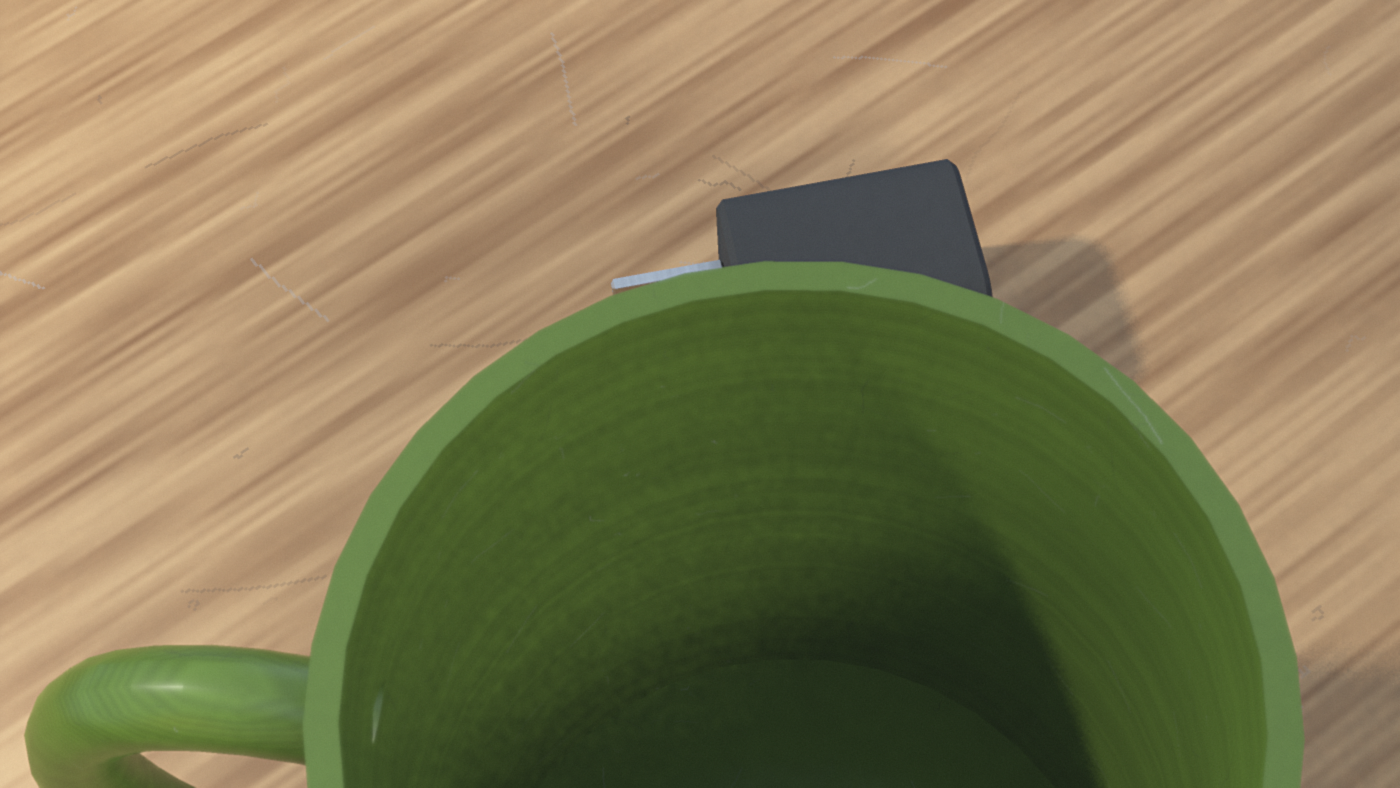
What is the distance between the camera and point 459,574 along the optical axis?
22.9 cm

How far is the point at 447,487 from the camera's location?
21.5 cm

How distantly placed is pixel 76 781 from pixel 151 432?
0.099 metres

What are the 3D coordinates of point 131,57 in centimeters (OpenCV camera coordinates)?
(-8.5, -5.0, 35.1)

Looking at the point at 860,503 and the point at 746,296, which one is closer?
the point at 746,296

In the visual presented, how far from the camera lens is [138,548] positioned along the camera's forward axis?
0.315 meters

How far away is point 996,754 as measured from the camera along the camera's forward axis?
11.56 inches

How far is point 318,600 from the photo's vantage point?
1.019 ft

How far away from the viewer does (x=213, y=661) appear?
0.703 ft

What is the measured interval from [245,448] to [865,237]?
90mm

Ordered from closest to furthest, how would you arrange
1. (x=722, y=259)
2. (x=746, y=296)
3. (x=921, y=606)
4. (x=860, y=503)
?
(x=746, y=296)
(x=860, y=503)
(x=921, y=606)
(x=722, y=259)

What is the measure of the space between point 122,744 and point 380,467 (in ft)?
0.343

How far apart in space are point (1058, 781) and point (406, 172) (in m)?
0.128

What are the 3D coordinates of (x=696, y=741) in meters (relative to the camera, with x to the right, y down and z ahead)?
(0.000, 0.044, 0.296)

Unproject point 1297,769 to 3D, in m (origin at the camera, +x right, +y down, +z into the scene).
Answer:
(0.049, 0.031, 0.193)

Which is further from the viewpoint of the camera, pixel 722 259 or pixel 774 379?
pixel 722 259

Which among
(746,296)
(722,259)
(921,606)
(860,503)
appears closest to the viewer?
(746,296)

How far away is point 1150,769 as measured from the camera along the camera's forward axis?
0.816ft

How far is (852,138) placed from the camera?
1.117 ft

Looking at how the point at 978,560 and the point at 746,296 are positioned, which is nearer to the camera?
the point at 746,296

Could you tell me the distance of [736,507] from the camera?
25.7cm

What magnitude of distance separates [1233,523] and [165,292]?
0.589ft

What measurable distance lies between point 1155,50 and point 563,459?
0.151 m
